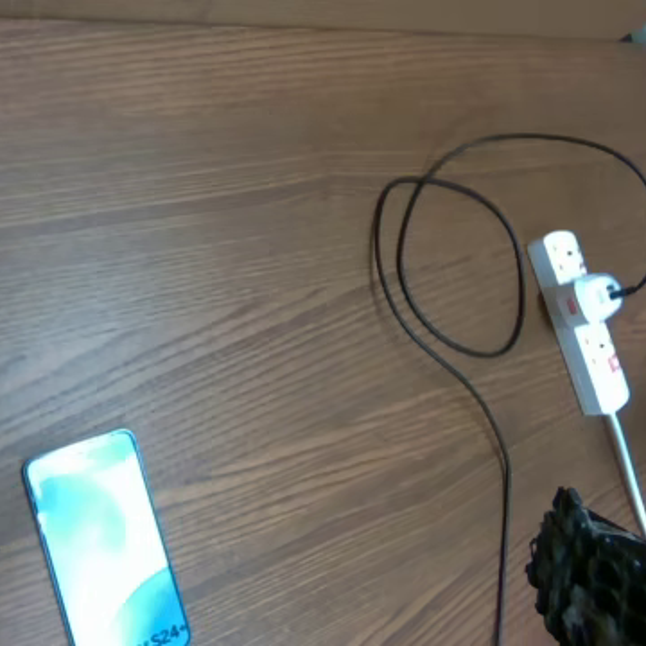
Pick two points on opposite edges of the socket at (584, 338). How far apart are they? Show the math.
True span ≈ 20.7 cm
Opposite edges: (549, 235), (610, 413)
Apparent span = √((610 − 549)² + (413 − 235)²) = 188 px
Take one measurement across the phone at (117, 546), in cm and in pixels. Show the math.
True span ≈ 7.4 cm
Opposite edges: (49, 566), (160, 534)
Apparent span = √((160 − 49)² + (566 − 534)²) = 116 px
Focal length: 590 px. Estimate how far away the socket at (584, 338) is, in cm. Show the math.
Depth = focal length × true span / apparent span = 590 × 20.7 / 188 = 65.0 cm
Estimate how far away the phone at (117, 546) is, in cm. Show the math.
Depth = focal length × true span / apparent span = 590 × 7.4 / 116 = 37.6 cm
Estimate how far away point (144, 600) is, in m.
0.40
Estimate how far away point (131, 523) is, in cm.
40.4
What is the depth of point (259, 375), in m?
0.48
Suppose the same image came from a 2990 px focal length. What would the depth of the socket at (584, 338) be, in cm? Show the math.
Depth = focal length × true span / apparent span = 2990 × 20.7 / 188 = 329.2 cm
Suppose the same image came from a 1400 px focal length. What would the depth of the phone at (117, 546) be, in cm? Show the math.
Depth = focal length × true span / apparent span = 1400 × 7.4 / 116 = 89.3 cm
